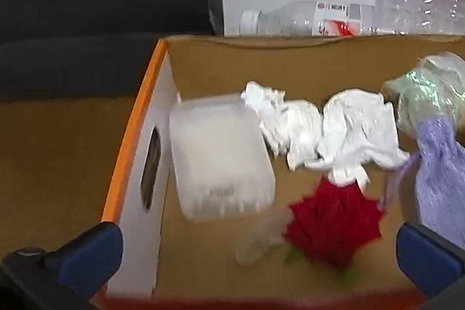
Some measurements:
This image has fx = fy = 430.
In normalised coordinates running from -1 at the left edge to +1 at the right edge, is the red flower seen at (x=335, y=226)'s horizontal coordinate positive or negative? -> positive
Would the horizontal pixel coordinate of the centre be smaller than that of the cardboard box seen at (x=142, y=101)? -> no
